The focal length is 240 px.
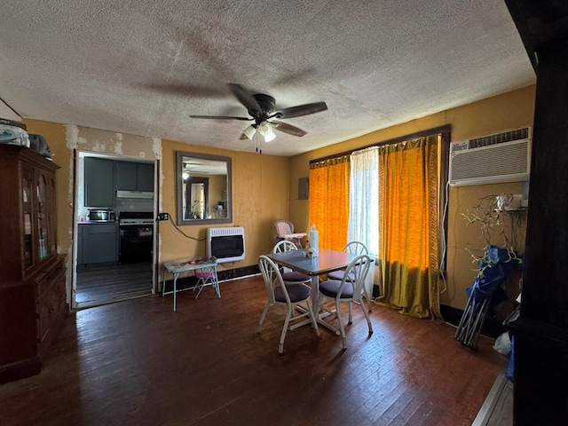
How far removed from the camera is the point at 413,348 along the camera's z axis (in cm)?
220

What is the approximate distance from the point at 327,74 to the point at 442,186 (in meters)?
1.80

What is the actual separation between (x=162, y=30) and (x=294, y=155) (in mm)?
3536

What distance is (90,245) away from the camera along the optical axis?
4852 millimetres

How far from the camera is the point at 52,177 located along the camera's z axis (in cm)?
273

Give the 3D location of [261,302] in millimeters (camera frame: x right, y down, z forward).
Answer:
(-309, 1218, 3279)

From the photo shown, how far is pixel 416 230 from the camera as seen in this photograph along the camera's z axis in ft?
9.29

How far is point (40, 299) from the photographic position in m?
2.01

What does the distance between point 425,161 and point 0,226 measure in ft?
13.0

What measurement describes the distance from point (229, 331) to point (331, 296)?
1123 millimetres

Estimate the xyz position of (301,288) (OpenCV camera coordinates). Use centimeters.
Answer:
(18, 78, 247)

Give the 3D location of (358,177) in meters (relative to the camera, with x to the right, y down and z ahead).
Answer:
(1.08, -0.51, 3.49)

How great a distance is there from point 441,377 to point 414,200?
1.76 meters

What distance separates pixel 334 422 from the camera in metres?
1.46

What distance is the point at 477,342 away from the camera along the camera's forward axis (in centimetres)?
228

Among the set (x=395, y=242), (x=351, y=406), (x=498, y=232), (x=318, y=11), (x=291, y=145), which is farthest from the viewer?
(x=291, y=145)

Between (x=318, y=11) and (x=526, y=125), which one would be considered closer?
(x=318, y=11)

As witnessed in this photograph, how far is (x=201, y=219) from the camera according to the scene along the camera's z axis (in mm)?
3990

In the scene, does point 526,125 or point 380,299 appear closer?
point 526,125

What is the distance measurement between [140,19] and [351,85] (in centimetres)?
155

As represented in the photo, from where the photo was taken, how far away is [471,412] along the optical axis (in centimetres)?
153

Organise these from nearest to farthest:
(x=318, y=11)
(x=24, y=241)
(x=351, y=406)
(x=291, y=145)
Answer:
(x=318, y=11) < (x=351, y=406) < (x=24, y=241) < (x=291, y=145)
